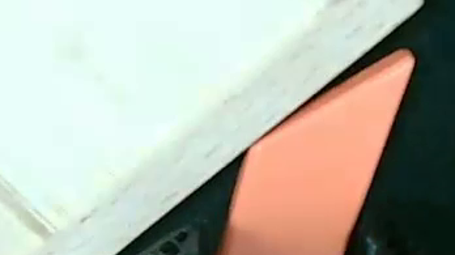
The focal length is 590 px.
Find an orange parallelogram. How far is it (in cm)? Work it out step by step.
Location: (307, 181)
Endpoints: (239, 175), (357, 219)
Span in pixels = √((357 - 239)² + (219 - 175)²) = 126 px
Actual span ≈ 2.8 cm
Distance = focal length × actual span / span in pixels = 590 × 2.8 / 126 = 13.1 cm
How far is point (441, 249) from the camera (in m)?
0.137
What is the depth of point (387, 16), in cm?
11.3
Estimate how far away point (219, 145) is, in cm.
12.2
